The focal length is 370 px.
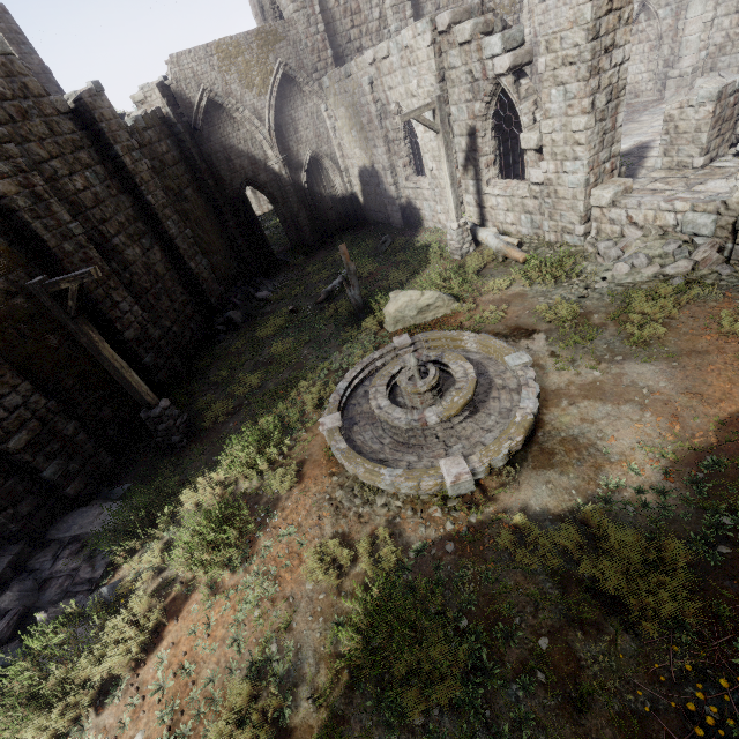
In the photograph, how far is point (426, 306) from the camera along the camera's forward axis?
395 inches

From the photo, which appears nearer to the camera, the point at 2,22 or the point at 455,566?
the point at 455,566

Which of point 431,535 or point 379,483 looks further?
point 379,483

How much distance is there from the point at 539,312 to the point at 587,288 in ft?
4.53

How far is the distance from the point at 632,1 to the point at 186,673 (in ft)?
48.9

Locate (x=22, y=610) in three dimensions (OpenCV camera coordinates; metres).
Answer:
(-6.25, 4.34, 6.66)

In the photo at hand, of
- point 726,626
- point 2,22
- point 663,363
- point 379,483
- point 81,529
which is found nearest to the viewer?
point 726,626

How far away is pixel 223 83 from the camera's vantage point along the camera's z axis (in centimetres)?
1694

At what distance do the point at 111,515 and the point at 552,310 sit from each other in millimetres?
10479

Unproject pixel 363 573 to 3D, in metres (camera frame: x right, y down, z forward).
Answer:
(-0.09, 2.98, 5.39)

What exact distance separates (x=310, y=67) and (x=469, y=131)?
11442mm

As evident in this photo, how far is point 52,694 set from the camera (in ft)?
17.6

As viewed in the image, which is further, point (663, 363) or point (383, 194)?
point (383, 194)

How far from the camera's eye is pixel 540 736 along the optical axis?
3637 mm

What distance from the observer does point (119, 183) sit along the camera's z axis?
12.8 m

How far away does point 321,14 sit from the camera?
1808 cm

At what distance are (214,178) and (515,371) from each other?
18.0 m

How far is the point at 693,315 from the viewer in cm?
705

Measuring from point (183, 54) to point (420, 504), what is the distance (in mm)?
20488

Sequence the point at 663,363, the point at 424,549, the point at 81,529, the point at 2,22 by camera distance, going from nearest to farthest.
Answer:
the point at 424,549 < the point at 663,363 < the point at 81,529 < the point at 2,22

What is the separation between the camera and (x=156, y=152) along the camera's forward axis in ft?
49.3

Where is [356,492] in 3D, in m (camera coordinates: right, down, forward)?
(-0.23, 2.16, 6.49)

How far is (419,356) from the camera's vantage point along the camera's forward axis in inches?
305
